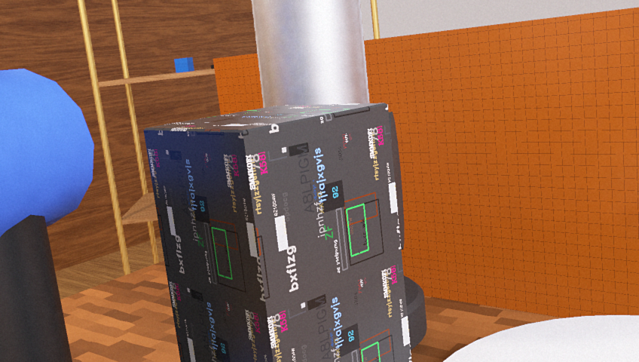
Q: How far off is the surface at <551, 308> from the surface at <355, 360>? Report lengths in meters. Tell me briefly.
A: Close to 0.448m.
Q: Checking: how far is the surface at <374, 324> from my camera right now? Report lengths in meters. Tell me briefly.
A: Around 0.286m.
Q: Say the depth of the surface at <500, 32>. Report lengths in meters. Tell me briefly.
A: Roughly 0.644m from the viewpoint.
Q: Where along the depth axis is the surface at <602, 357>, counting from the camera? Report lengths in meters. Tell me briefly.
A: About 0.456m.
Q: which one is more distant the surface at <551, 308> or the surface at <355, 360>
Tell me briefly.
A: the surface at <551, 308>
Q: Looking at this photo, what's the depth of the surface at <268, 194>? Report lengths in meters. Tell me briefly.
A: The depth is 0.245m.
Q: Can you tell how far the surface at <260, 328> is from the camera? Report lengths in meters. Tell me briefly.
A: Roughly 0.254m.
